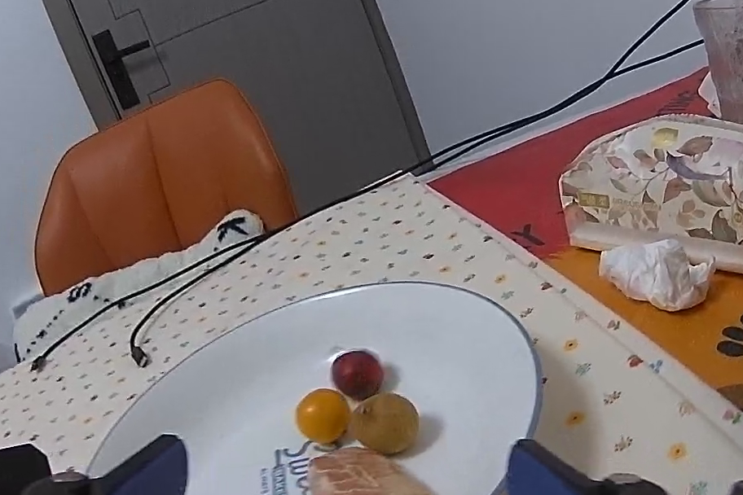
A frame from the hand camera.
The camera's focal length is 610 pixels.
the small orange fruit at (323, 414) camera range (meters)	0.27
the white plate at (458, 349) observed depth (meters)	0.27
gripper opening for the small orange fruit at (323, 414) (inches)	1
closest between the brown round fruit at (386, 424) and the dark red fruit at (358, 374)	brown round fruit
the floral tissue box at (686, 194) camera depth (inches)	11
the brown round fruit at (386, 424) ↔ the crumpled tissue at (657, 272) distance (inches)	6
